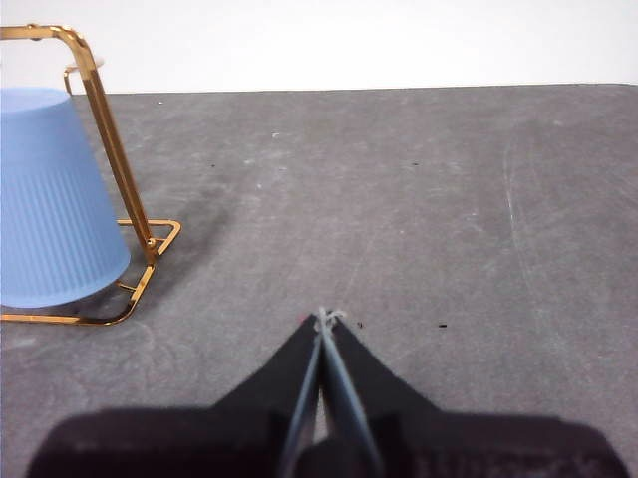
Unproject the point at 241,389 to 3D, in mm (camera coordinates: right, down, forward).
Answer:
(-16, 29, 86)

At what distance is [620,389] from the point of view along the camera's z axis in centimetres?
24.3

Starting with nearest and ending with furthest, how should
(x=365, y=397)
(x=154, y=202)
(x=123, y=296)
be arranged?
(x=365, y=397) < (x=123, y=296) < (x=154, y=202)

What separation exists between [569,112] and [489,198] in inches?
10.75

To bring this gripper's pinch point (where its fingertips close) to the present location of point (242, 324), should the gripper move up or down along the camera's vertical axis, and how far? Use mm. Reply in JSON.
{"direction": "down", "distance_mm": 31}

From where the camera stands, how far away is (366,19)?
2.183 feet

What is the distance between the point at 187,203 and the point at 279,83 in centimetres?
37.1

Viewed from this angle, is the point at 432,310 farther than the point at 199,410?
Yes

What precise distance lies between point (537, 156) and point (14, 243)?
18.48 inches

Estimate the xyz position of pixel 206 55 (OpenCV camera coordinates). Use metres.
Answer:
(-0.189, -0.288, 0.710)

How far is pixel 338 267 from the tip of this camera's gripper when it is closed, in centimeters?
20.7

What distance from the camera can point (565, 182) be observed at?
434 millimetres

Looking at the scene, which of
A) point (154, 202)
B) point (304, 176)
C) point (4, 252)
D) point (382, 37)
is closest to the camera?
point (4, 252)

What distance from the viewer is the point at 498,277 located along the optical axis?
1.057 ft

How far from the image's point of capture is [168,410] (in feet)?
0.189

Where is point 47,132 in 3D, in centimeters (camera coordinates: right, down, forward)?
(-14.1, -5.3, 22.8)

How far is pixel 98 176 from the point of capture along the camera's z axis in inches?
10.56

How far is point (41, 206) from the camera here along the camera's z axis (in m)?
0.235

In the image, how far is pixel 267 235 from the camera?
0.380m

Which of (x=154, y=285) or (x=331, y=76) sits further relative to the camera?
(x=331, y=76)

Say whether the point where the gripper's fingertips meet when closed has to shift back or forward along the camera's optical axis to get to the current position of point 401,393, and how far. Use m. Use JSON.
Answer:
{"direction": "back", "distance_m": 0.048}

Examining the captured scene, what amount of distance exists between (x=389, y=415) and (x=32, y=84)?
0.894m

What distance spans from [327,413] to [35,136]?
206mm

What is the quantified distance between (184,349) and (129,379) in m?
0.035

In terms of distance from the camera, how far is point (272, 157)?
512 mm

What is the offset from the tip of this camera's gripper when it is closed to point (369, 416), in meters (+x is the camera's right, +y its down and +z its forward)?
(0.007, 0.004, -0.058)

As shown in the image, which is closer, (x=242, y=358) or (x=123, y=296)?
(x=242, y=358)
